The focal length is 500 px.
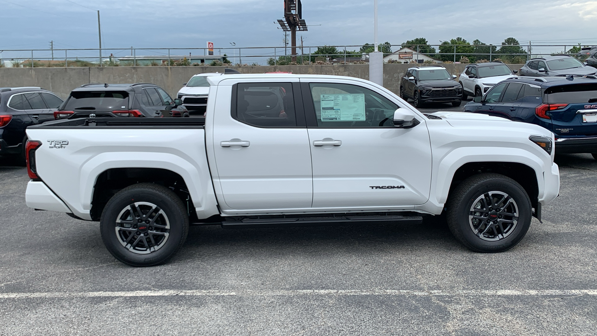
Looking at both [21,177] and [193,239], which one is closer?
[193,239]

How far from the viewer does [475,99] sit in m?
11.4

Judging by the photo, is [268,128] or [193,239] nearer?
[268,128]

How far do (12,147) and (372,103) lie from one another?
26.3 feet

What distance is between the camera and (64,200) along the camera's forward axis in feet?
15.5

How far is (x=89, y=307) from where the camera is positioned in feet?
13.1

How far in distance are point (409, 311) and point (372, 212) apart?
149cm

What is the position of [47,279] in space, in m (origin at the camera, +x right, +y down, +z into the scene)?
(-2.32, 1.03, 4.61)

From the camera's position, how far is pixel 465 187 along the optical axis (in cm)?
501

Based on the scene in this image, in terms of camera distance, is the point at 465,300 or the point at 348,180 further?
the point at 348,180

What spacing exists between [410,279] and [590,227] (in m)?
2.86

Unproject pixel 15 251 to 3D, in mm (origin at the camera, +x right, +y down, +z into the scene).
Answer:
(-3046, 902, 5371)

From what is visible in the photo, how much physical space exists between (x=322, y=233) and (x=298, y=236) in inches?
11.3

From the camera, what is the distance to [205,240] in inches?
225

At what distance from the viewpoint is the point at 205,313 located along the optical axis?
153 inches

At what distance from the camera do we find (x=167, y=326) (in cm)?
369

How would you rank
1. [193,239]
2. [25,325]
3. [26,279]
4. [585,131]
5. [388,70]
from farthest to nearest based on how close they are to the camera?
[388,70] → [585,131] → [193,239] → [26,279] → [25,325]

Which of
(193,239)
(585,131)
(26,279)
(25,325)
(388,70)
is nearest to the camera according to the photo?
(25,325)

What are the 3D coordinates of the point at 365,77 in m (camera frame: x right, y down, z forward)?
(3.82, -5.11, 28.28)

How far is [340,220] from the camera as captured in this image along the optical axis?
16.3 feet

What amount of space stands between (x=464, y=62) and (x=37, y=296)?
28.0 m

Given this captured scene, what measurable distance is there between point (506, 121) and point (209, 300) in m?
3.56

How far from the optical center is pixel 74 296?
4.20 metres
